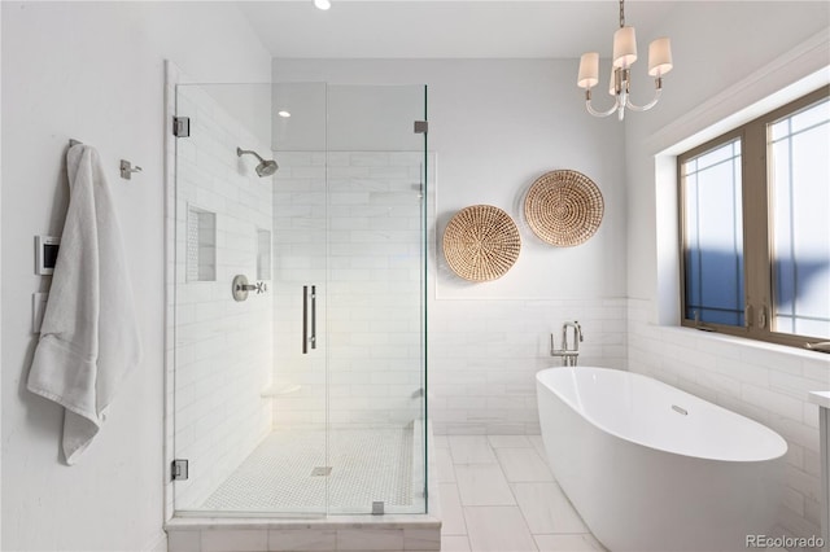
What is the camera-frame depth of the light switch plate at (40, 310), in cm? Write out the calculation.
Edges: (39, 292), (38, 333)
Actual size parallel to the image plane: about 12.9 cm
Apparent size = sqrt((39 - 38)^2 + (333 - 292)^2) = 41 px
Focal length: about 430 px
Depth = focal length * actual size / apparent size = 430 * 12.9 / 41 = 135.3 cm
